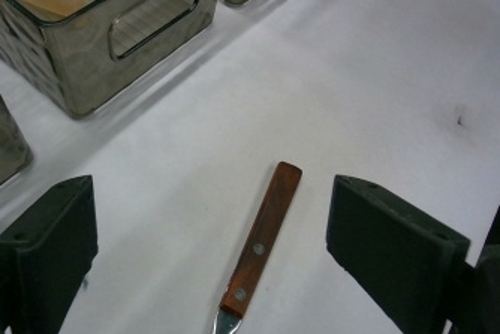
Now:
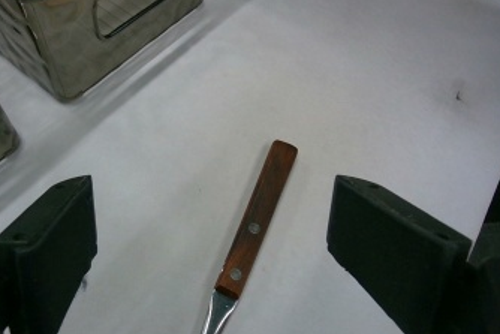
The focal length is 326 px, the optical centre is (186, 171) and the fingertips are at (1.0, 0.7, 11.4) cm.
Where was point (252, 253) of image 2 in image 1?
[256, 273]
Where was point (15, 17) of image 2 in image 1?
[35, 39]
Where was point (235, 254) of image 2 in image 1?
[239, 274]
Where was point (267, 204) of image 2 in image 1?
[271, 225]
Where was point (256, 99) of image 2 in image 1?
[263, 120]
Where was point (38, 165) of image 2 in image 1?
[49, 180]
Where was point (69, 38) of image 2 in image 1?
[84, 58]
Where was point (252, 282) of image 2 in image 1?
[255, 301]
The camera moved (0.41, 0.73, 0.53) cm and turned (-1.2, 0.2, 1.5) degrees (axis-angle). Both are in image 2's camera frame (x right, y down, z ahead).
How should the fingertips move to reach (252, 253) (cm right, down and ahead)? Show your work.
Same point in image 1: (256, 273)
Lens distortion: small
With the camera's turn undone = (256, 273) rotated by (1.2, -0.2, -1.5) degrees = (257, 264)
Parallax in y = 264 − 253 = 11 px
Pixels from centre = 264 − 171 = 93 px
Depth = (focal length × move down − pixels from centre × move ahead) ÷ parallax = (326 × 0.73 − 93 × 0.53) ÷ 11 = (237.98 − 49.29) ÷ 11 = 188.69 ÷ 11 = 17.2 cm
Right of the camera = (x − centre x) × depth ÷ focal length = (252 − 186) × 17.2 ÷ 326 = 3.5 cm
Down from the camera = (y − centre y) × depth ÷ focal length = (253 − 171) × 17.2 ÷ 326 = 4.3 cm
From the fingertips = (right, down, depth) − fingertips = (3.5, 4.3, 17.2) − (1.0, 0.7, 11.4) = (2.5, 3.6, 5.8) cm
If I closed now, would that point be between the fingertips? no
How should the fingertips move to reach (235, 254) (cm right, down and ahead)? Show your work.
Same point in image 1: (239, 274)
Lens distortion: small, but the parallax is too slight for a reliable depth
Estimated depth ≈ 16.7 cm
Right of the camera = (x − centre x) × depth ÷ focal length = (235 − 186) × 16.7 ÷ 326 = 2.5 cm
Down from the camera = (y − centre y) × depth ÷ focal length = (254 − 171) × 16.7 ÷ 326 = 4.3 cm
From the fingertips = (right, down, depth) − fingertips = (2.5, 4.3, 16.7) − (1.0, 0.7, 11.4) = (1.5, 3.6, 5.3) cm
If I closed now, would that point be between the fingertips? no
